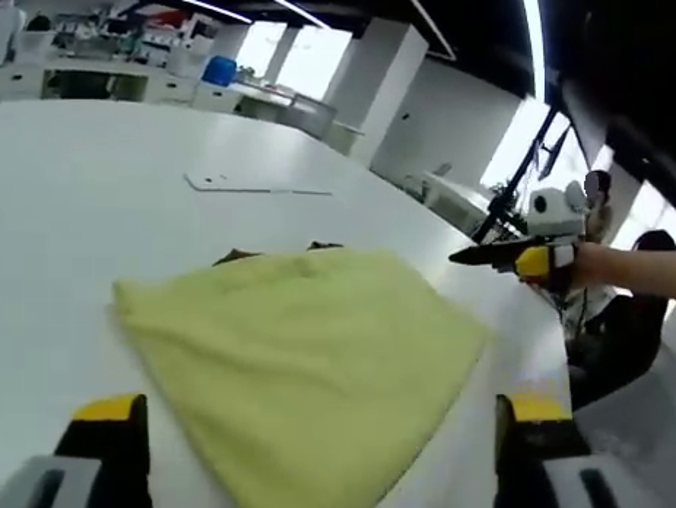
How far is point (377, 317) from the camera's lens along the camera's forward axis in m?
0.296

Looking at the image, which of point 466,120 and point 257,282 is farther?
point 466,120

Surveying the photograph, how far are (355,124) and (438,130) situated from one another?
164.8 cm

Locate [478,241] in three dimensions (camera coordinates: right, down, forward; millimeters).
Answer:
(528, -51, 1075)

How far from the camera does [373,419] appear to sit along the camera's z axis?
188 millimetres

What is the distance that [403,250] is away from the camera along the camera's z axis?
509 mm

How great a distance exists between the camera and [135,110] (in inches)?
23.38

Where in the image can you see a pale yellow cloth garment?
[305,380]

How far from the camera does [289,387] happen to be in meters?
0.182

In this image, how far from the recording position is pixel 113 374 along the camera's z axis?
0.434 feet

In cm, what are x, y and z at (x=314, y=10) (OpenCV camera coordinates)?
(-36.9, -486.6, 471.6)

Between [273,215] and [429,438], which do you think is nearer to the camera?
[429,438]

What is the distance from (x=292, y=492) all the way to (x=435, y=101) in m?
5.878

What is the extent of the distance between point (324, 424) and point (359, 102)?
477.1cm

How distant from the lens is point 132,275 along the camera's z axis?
0.663 ft

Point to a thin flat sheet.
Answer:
(254, 184)

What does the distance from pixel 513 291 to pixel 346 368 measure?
22.86 inches

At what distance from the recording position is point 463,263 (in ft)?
1.315

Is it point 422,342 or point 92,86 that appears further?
point 92,86
